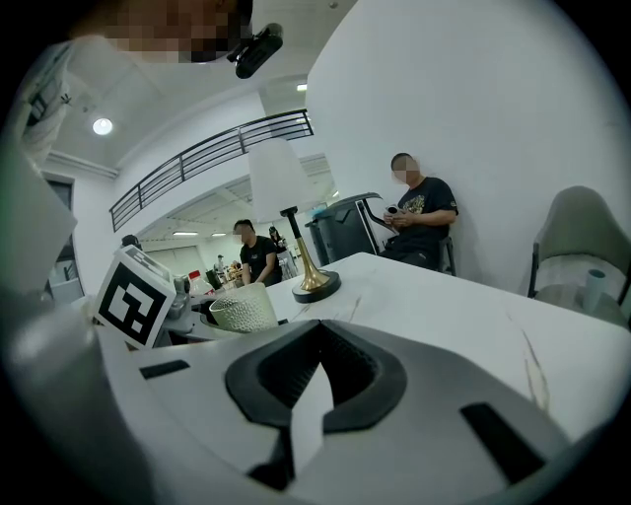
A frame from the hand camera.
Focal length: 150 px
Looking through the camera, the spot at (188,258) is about 5186 millimetres away.
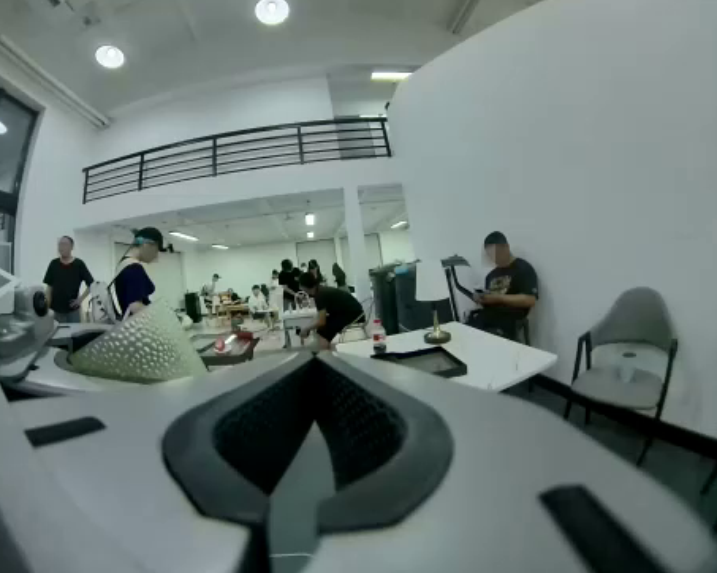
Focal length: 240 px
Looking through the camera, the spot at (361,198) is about 4178 millimetres away.
